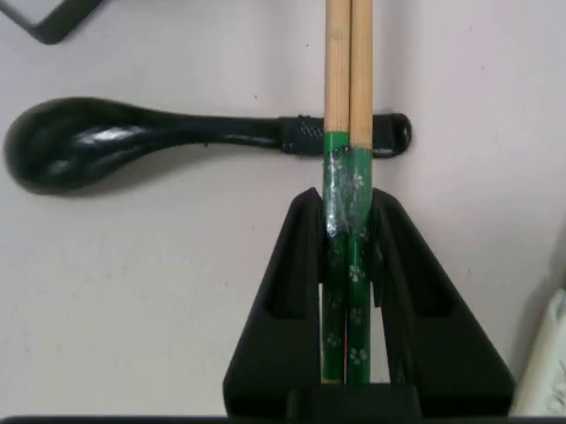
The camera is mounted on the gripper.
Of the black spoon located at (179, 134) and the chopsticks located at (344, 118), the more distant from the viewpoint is the black spoon.
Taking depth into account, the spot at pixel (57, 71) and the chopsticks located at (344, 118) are 15.1 cm apart.
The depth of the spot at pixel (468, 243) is 16.2 cm.
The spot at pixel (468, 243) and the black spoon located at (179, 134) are 13.0 cm apart.
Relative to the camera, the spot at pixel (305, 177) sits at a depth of 17.1 cm.
